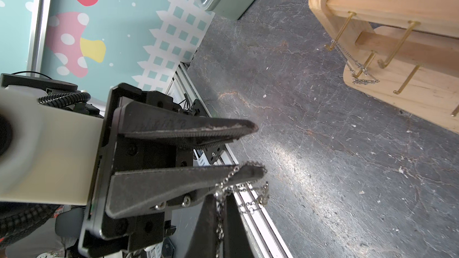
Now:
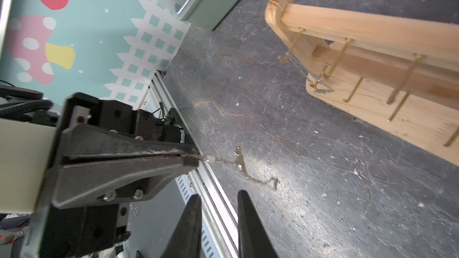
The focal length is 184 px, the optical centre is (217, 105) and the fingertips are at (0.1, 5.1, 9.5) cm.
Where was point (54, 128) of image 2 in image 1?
[102, 120]
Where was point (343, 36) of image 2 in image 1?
[405, 19]
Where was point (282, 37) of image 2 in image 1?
[324, 24]
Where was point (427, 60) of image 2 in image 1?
out of view
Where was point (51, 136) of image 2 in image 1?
[100, 127]
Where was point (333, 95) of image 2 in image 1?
[376, 87]
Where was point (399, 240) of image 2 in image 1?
[453, 246]
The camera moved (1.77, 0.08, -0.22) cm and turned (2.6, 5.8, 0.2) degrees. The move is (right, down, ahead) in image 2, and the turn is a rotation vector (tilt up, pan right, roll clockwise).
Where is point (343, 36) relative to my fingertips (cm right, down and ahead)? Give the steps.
Same point in image 1: (405, 19)
Lens distortion: small
Corrected for the turn = (405, 19) rotated by (-2.6, -5.8, -0.2) degrees = (367, 35)
Disparity in x = 367 - 343 = 24 px
Pixels from centre = 367 - 217 = 150 px
Depth = (focal length * move right - pixels from centre * move ahead) / disparity = (184 * 1.77 - 150 * (-0.22)) / 24 = (325.68 - (-33)) / 24 = 358.68 / 24 = 14.9 cm
Right of the camera ~ 10.2 cm
Down from the camera ~ -5.2 cm
From the fingertips = (right, down, depth) - fingertips = (10.2, -5.2, 14.9) - (0.1, 5.1, 9.5) = (10.1, -10.3, 5.4) cm
Between the fingers? no
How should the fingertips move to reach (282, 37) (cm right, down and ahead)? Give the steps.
Same point in image 1: (324, 24)
Lens distortion: small
Corrected for the turn = (324, 24) rotated by (-2.6, -5.8, -0.2) degrees = (299, 37)
Disparity in x = 299 - 282 = 17 px
Pixels from centre = 299 - 217 = 82 px
Depth = (focal length * move right - pixels from centre * move ahead) / disparity = (184 * 1.77 - 82 * (-0.22)) / 17 = (325.68 - (-18.04)) / 17 = 343.72 / 17 = 20.2 cm
Right of the camera ~ 7.1 cm
Down from the camera ~ -6.9 cm
From the fingertips = (right, down, depth) - fingertips = (7.1, -6.9, 20.2) - (0.1, 5.1, 9.5) = (7.0, -12.0, 10.7) cm
Between the fingers? no
